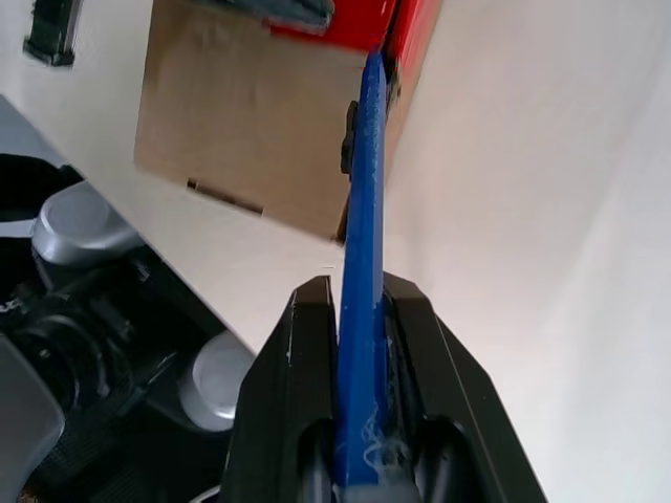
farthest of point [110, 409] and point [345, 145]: point [110, 409]
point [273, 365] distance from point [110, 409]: 35.6cm
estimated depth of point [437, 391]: 6.0cm
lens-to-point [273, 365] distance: 6.6cm
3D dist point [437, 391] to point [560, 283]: 17.3cm
